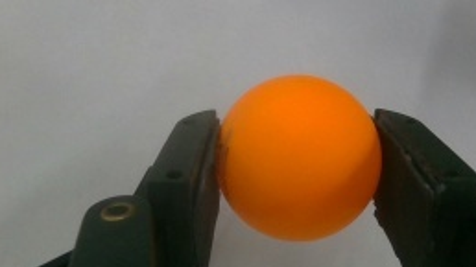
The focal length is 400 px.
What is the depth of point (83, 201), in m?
0.133
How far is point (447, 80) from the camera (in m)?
0.216
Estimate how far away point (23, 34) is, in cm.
16.1
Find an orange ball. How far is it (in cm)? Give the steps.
Pixel: (301, 150)
Edge pixels: (299, 76), (299, 240)
Size in pixels = 240 - 76 = 164 px
Real size ≈ 3.3 cm
Depth = focal length × real size / size in pixels = 400 × 3.3 / 164 = 8.0 cm
